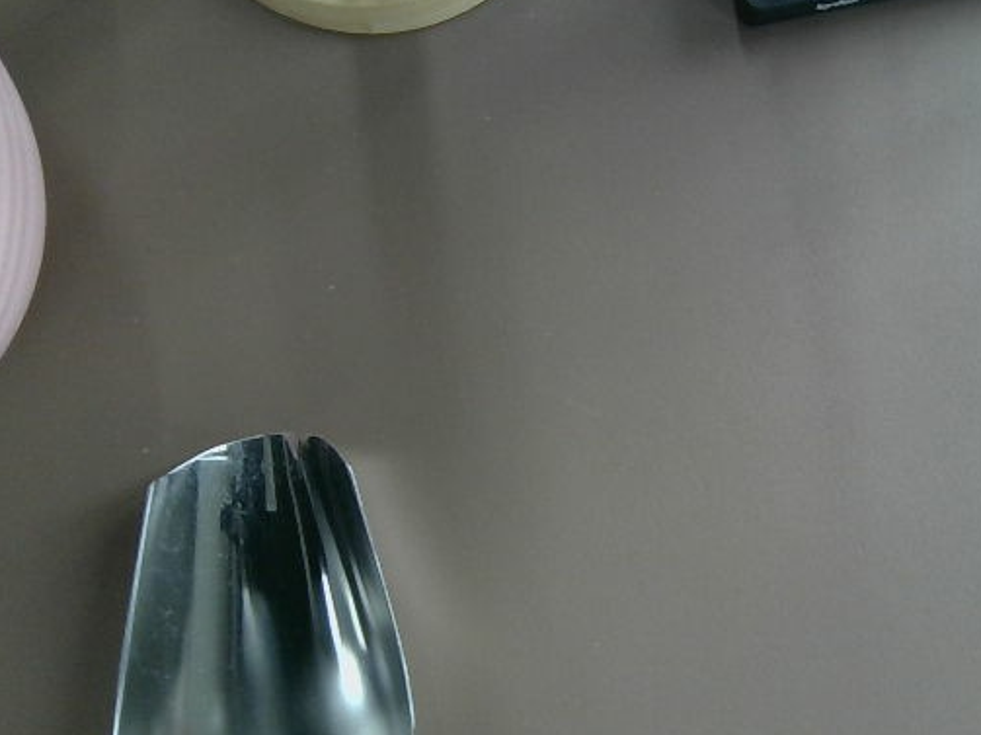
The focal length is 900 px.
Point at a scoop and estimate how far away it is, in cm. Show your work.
Position in the image: (264, 714)
Edge pixels: (123, 642), (398, 642)
Apparent span = 398 - 123 = 275 px
Real span: about 9.0 cm
Depth = focal length * real span / apparent span = 900 * 9.0 / 275 = 29.5 cm
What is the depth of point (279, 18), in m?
0.326
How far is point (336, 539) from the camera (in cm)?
31.3
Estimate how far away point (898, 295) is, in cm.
32.8
